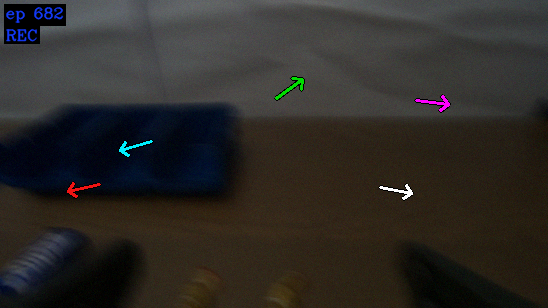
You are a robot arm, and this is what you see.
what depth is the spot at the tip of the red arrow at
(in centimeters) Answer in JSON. {"estimate_cm": 38.0}
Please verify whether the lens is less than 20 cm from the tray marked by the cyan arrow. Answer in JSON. {"estimate": false}
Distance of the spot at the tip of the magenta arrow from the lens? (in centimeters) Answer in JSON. {"estimate_cm": 57.7}
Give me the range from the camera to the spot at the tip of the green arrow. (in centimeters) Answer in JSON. {"estimate_cm": 56.3}
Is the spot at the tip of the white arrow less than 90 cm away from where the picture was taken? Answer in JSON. {"estimate": true}
